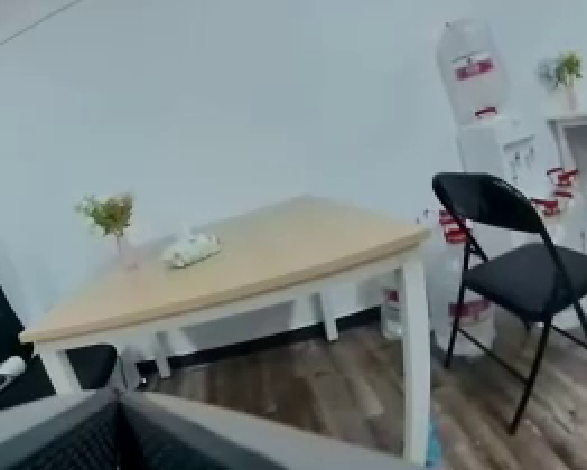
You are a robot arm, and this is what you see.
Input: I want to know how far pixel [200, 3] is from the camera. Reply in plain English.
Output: 4.9 feet, roughly.
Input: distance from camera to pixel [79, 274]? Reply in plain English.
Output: Estimated at 5.1 feet.
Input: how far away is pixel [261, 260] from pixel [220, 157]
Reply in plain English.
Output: Best guess: 3.0 feet.
